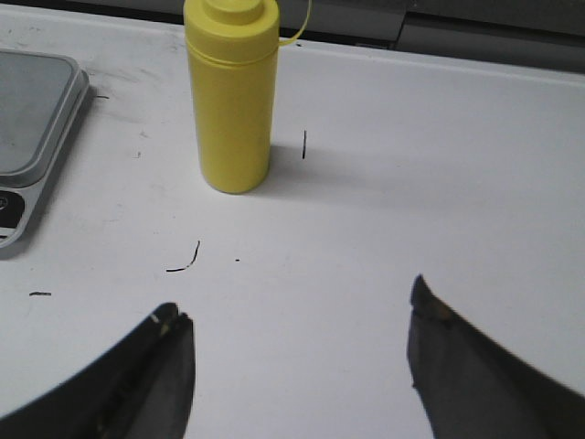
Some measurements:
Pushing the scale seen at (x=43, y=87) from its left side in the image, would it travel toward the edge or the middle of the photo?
The middle
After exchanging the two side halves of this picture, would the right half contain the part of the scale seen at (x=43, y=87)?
Yes
